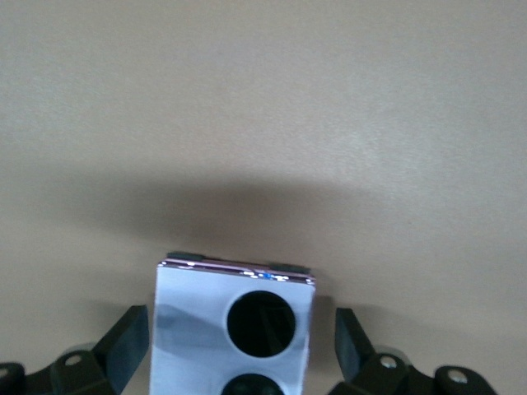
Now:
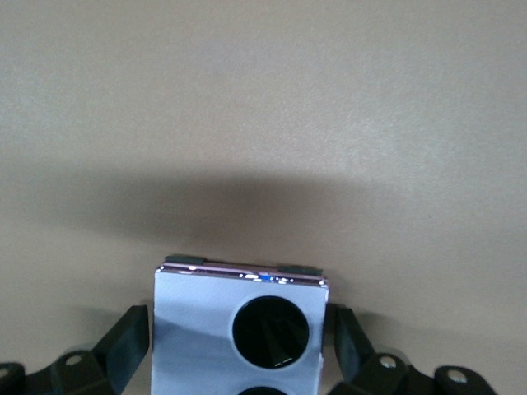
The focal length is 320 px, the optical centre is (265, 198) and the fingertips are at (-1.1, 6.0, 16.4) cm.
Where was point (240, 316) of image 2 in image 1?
[234, 309]
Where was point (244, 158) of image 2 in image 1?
[241, 165]
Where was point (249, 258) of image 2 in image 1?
[243, 257]
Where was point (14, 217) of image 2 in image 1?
[29, 214]
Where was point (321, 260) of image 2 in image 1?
[310, 260]
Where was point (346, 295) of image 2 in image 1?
[332, 292]
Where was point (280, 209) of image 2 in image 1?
[273, 212]
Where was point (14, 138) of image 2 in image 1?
[31, 141]
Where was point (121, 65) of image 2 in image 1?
[131, 77]
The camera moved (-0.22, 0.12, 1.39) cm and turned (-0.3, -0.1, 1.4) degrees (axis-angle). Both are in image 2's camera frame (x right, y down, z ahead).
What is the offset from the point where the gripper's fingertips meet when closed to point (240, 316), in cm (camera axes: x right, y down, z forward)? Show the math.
Same point in image 1: (234, 309)
Lens distortion: small
With the camera's turn undone = (234, 309) rotated by (0.3, 0.1, -1.4) degrees = (237, 308)
Shift in y = 308 - 316 = -8 px, too small to triangulate
Estimated depth ≈ 13.2 cm
Right of the camera = (x - centre x) × depth / focal length = (240 - 265) × 13.2 / 320 = -1.0 cm
Down from the camera = (y - centre y) × depth / focal length = (316 - 198) × 13.2 / 320 = 4.9 cm
Offset = (right, down, depth) - fingertips = (-1.0, 4.9, 13.2) - (-1.1, 6.0, 16.4) = (0.1, -1.1, -3.2) cm
Between the fingers? maybe
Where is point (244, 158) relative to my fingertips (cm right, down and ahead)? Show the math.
Same point in image 1: (241, 165)
Lens distortion: small
With the camera's turn undone = (241, 165) rotated by (0.3, 0.1, -1.4) degrees = (241, 164)
Shift in y = 164 - 158 = 6 px, too small to triangulate
Estimated depth ≈ 14.5 cm
Right of the camera = (x - centre x) × depth / focal length = (244 - 265) × 14.5 / 320 = -1.0 cm
Down from the camera = (y - centre y) × depth / focal length = (158 - 198) × 14.5 / 320 = -1.8 cm
Offset = (right, down, depth) - fingertips = (-1.0, -1.8, 14.5) - (-1.1, 6.0, 16.4) = (0.1, -7.8, -1.9) cm
Between the fingers? no
